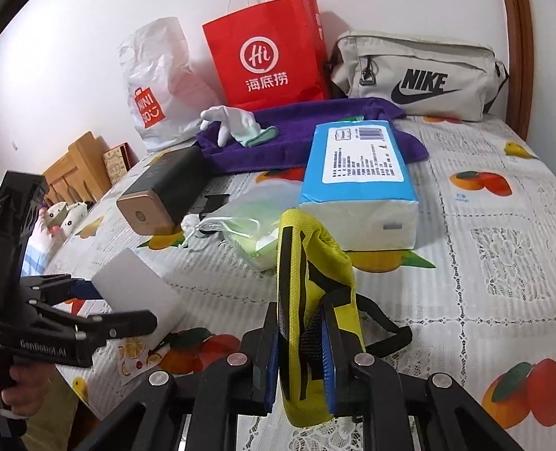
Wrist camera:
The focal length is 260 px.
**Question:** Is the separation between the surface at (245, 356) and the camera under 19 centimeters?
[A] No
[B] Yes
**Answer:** B

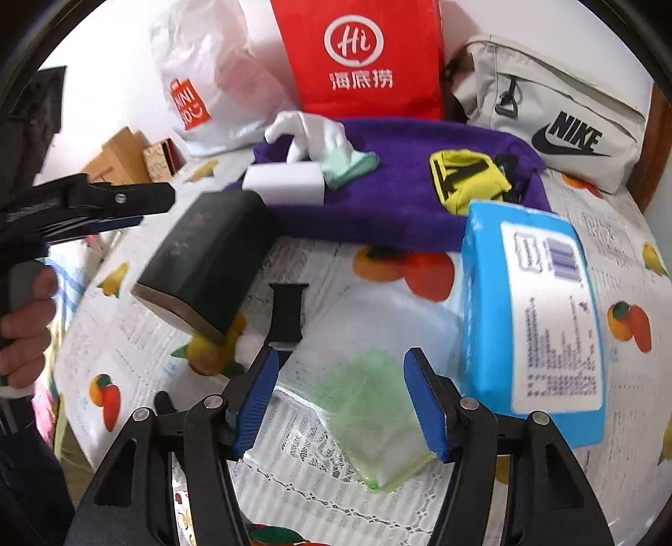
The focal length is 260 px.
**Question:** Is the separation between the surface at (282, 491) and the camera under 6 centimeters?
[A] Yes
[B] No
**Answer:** B

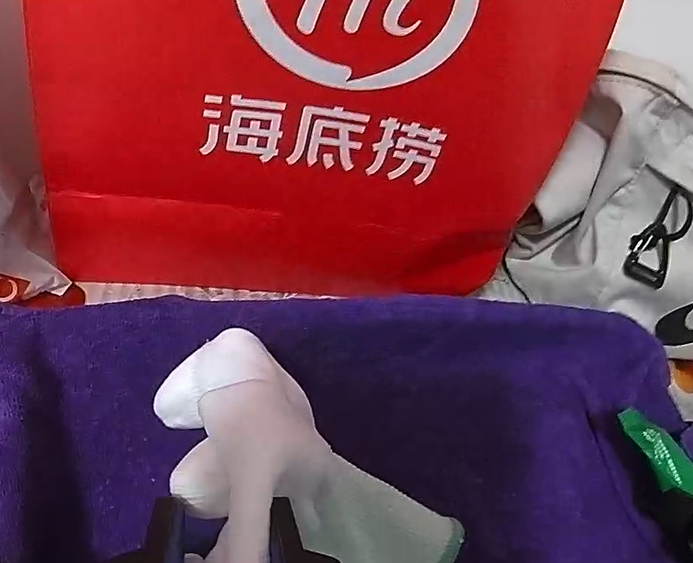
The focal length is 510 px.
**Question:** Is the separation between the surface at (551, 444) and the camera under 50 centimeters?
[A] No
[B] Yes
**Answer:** B

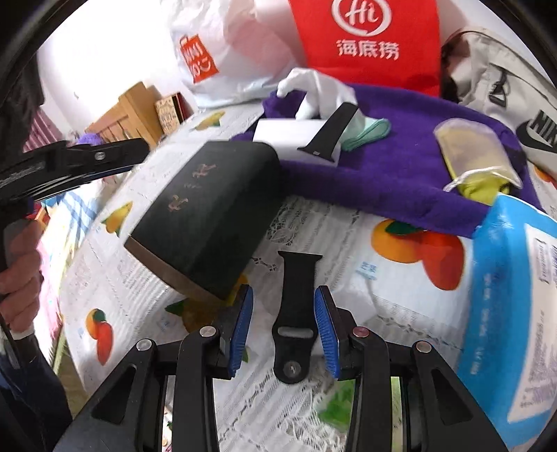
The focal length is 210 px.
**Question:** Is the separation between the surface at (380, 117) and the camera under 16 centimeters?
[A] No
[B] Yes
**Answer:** A

